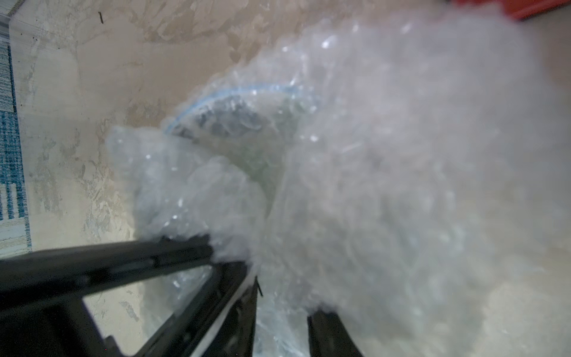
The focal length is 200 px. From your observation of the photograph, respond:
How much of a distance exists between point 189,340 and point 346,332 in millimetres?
54

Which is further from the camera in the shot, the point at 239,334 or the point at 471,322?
the point at 471,322

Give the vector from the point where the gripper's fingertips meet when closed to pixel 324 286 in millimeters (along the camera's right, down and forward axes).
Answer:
(26, 14, 30)

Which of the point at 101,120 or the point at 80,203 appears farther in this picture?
the point at 80,203

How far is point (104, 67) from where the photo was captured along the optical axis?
0.805ft

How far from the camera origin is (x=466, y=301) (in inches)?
4.29

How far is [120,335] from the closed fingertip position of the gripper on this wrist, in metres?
0.308

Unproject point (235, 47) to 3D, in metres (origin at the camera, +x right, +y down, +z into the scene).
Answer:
(-0.038, -0.098, 0.162)

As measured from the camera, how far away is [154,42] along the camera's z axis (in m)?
0.204

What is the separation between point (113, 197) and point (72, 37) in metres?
0.217

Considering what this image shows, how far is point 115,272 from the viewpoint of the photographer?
6.2cm

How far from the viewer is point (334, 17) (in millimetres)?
128

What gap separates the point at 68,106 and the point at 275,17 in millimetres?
340

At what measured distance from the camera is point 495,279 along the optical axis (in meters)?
0.103

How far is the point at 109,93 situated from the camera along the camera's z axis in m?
0.244

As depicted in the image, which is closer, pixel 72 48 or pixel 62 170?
pixel 72 48

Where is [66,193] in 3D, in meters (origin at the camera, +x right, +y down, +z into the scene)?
(-0.337, 0.024, 0.312)

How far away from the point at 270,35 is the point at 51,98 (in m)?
0.395

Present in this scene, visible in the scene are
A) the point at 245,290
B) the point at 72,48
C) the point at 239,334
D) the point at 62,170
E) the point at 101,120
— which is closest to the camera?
the point at 239,334

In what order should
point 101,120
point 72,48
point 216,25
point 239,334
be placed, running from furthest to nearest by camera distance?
point 72,48
point 101,120
point 216,25
point 239,334

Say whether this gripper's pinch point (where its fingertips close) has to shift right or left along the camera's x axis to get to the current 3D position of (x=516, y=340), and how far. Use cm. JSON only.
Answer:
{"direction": "right", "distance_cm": 11.8}

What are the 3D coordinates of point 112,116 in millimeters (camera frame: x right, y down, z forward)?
(-207, -69, 244)

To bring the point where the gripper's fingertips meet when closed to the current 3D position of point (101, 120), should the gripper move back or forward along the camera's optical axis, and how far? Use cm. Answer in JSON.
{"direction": "forward", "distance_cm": 16.0}

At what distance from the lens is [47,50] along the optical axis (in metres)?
0.310

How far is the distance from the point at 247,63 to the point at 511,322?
8.54 inches

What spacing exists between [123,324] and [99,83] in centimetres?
29.0

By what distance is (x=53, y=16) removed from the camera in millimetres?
295
